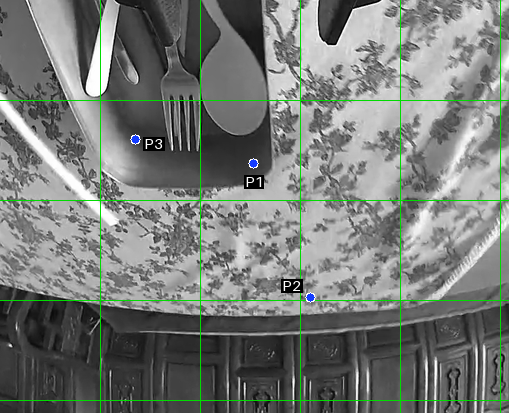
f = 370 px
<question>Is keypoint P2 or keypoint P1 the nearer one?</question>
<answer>keypoint P1</answer>
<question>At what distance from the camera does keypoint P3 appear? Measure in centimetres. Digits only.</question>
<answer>27.4</answer>
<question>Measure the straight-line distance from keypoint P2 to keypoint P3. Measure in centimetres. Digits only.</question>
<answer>41.9</answer>
